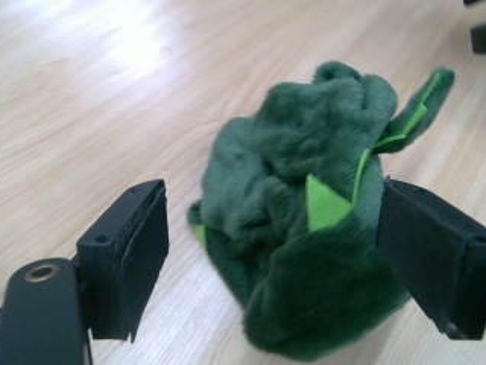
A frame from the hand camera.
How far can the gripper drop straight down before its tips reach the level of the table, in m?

0.104 metres.

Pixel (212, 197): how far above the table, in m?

0.033 metres.

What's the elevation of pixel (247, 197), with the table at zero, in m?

0.050 metres.

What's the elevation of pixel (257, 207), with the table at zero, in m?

0.054 metres.

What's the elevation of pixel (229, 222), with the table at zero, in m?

0.037 metres.

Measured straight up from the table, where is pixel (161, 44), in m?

0.000 metres.

